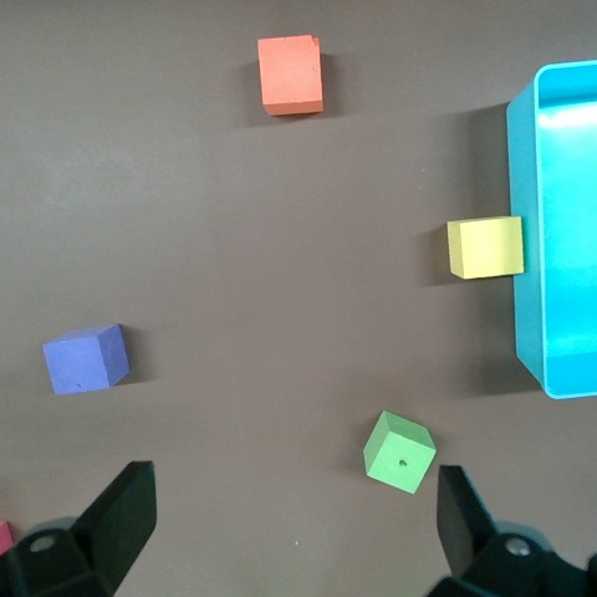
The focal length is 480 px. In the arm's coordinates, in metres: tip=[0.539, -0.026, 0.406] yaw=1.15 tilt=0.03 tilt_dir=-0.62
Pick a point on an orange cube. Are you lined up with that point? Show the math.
Orange cube: pixel (289, 61)
Where the gripper would land: (322, 299)
Gap right in the picture ≈ -0.028 m
Gap up in the picture ≈ 0.246 m
Picture right, in the arm's axes = (cos(yaw), sin(yaw)) = (cos(1.15), sin(1.15)) = (0.408, 0.913)
Picture up, in the arm's axes = (-sin(yaw), cos(yaw)) = (-0.913, 0.408)
Move = gap right · picture right + gap up · picture up = -0.028 · (0.408, 0.913) + 0.246 · (-0.913, 0.408) = (-0.236, 0.075) m
Target = tip + move = (0.539, -0.026) + (-0.236, 0.075) = (0.303, 0.049) m
Distance to move = √((-0.236)² + 0.075²) = 0.248 m
Lined up (within 0.02 m)? 0.248 ≥ 0.02, so no
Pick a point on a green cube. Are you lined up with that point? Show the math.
Green cube: pixel (399, 448)
Where the gripper would land: (322, 299)
Gap right in the picture ≈ 0.086 m
Gap up in the picture ≈ -0.163 m
Picture right, in the arm's axes = (cos(yaw), sin(yaw)) = (cos(1.15), sin(1.15)) = (0.408, 0.913)
Picture up, in the arm's axes = (-sin(yaw), cos(yaw)) = (-0.913, 0.408)
Move = gap right · picture right + gap up · picture up = 0.086 · (0.408, 0.913) + (-0.163) · (-0.913, 0.408) = (0.184, 0.012) m
Target = tip + move = (0.539, -0.026) + (0.184, 0.012) = (0.723, -0.014) m
Distance to move = √(0.184² + 0.012²) = 0.184 m
Lined up (within 0.02 m)? 0.184 ≥ 0.02, so no
